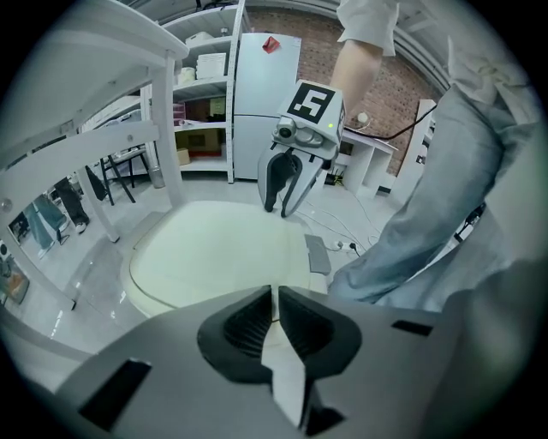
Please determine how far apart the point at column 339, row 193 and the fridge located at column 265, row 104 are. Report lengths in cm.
126.7 centimetres.
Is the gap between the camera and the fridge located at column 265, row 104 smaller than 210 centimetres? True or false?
True.
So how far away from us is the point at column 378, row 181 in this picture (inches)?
58.8 inches.
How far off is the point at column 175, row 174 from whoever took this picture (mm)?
321 millimetres.
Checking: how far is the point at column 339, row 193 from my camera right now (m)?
1.477 metres.
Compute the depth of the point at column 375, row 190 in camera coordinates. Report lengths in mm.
1569 millimetres.
